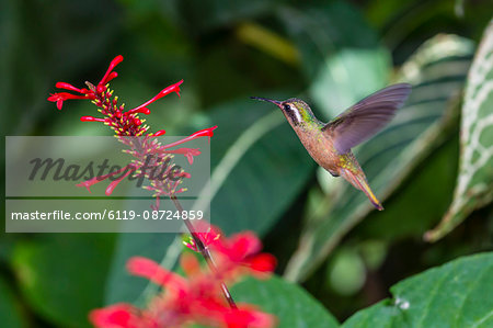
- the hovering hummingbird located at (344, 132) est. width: 6 cm.
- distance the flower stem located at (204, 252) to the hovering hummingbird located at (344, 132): 14 cm.
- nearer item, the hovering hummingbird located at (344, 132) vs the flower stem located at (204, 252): The flower stem.
